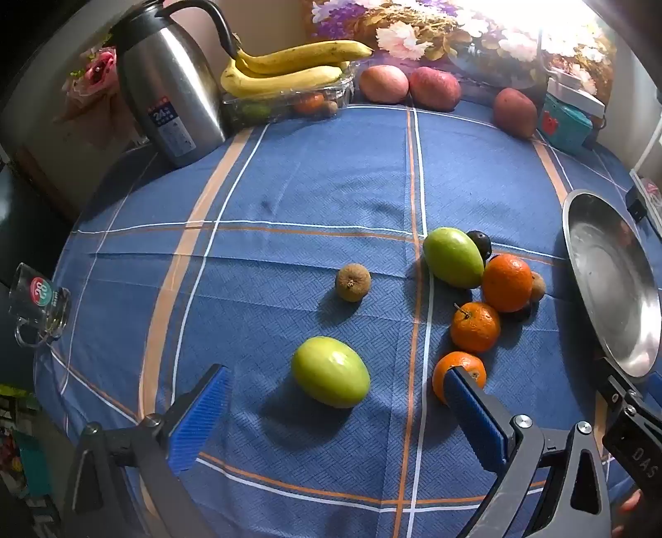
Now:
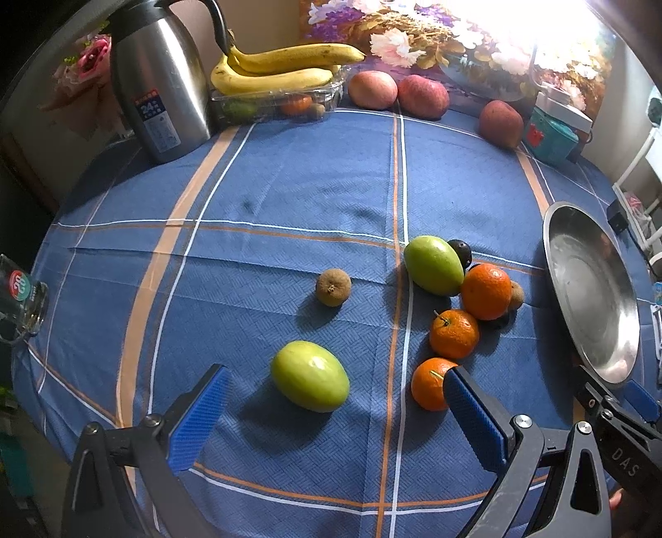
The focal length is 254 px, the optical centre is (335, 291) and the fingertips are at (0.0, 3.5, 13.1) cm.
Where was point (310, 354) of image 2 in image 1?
[330, 350]
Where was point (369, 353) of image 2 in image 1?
[390, 348]
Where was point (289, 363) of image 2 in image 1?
[308, 359]
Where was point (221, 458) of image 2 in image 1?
[241, 455]
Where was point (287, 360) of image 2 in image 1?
[307, 356]
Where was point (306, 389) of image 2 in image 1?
[326, 385]
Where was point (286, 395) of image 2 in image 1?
[307, 391]
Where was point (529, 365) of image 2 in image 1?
[552, 359]
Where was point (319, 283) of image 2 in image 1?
[338, 278]
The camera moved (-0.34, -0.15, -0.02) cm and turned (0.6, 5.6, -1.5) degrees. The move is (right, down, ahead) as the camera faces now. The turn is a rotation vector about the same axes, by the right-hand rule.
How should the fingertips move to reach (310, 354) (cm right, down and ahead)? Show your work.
In image 1: (330, 350)
Lens distortion: small
With the camera's turn undone = (330, 350) rotated by (-0.6, -5.6, 1.5) degrees = (303, 353)
Disparity in x = 303 − 310 = -7 px, too small to triangulate
Depth ≈ 14.6 cm
Right of the camera = (x − centre x) × depth / focal length = (310 − 335) × 14.6 / 254 = -1.4 cm
Down from the camera = (y − centre y) × depth / focal length = (354 − 291) × 14.6 / 254 = 3.6 cm
Offset = (right, down, depth) − fingertips = (-1.4, 3.6, 14.6) − (0.0, 3.5, 13.1) = (-1.4, 0.1, 1.5) cm
Between the fingers? maybe
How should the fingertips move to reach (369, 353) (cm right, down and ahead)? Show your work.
In image 1: (390, 348)
Lens distortion: small
With the camera's turn undone = (390, 348) rotated by (-0.6, -5.6, 1.5) degrees = (363, 351)
Disparity in x = 363 − 369 = -6 px, too small to triangulate
Depth ≈ 17.8 cm
Right of the camera ≈ 2.5 cm
Down from the camera ≈ 4.5 cm
Offset = (right, down, depth) − fingertips = (2.5, 4.5, 17.8) − (0.0, 3.5, 13.1) = (2.5, 1.0, 4.7) cm
Between the fingers? no
